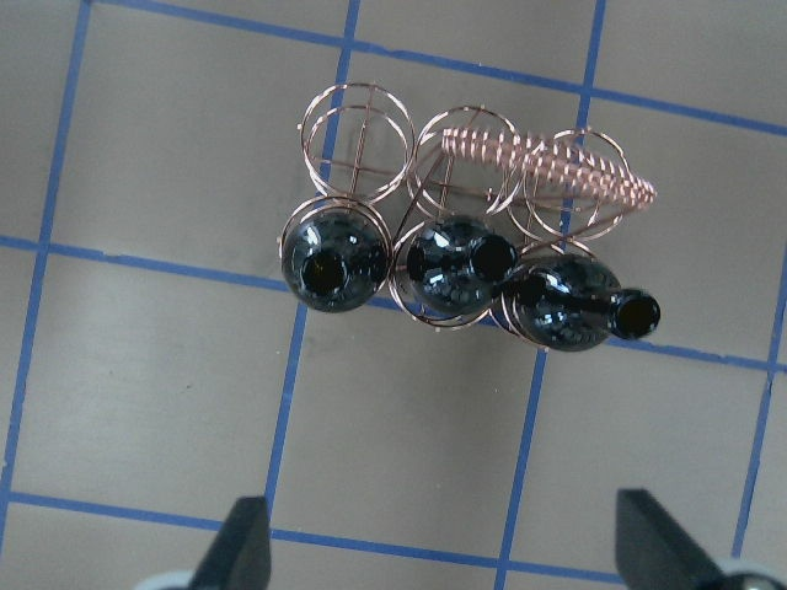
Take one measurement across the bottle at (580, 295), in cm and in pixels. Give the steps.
Actual size ~ 6.5 cm
Opposite edges: (573, 255), (590, 347)
Size in pixels = sqrt((590 - 573)**2 + (347 - 255)**2) = 94 px
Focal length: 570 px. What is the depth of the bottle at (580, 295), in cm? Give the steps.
Depth = focal length * actual size / size in pixels = 570 * 6.5 / 94 = 39.4 cm
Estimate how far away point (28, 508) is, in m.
0.531
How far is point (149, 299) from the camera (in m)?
0.532
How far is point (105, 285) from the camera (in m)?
0.529
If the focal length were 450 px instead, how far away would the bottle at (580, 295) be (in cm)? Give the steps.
Depth = focal length * actual size / size in pixels = 450 * 6.5 / 94 = 31.1 cm
